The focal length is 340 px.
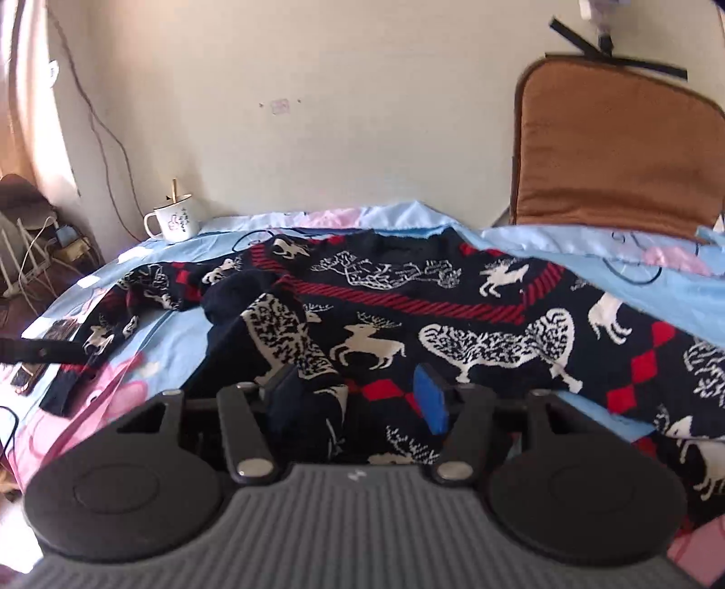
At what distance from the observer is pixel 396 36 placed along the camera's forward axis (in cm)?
32.0

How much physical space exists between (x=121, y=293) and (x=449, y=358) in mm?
380

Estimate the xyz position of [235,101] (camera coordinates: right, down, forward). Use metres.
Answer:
(-0.200, -0.312, 0.450)

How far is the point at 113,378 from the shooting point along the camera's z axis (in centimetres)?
28.1

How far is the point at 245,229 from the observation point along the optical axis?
585mm

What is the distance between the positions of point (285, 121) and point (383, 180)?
174mm

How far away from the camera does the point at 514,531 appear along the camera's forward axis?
0.039 metres

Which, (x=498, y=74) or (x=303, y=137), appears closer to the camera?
(x=498, y=74)

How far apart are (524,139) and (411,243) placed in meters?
0.185

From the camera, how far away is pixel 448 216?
0.432 m

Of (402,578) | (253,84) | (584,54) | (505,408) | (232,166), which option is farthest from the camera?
(232,166)

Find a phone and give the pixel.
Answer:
(34, 371)

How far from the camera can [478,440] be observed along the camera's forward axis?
65mm

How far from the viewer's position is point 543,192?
34.5cm

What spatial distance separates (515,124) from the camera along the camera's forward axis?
32.1 centimetres

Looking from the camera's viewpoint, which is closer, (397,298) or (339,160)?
(397,298)

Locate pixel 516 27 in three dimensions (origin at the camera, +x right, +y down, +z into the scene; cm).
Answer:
(17.9, -30.4, 26.0)

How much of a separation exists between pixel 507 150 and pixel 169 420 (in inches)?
16.31
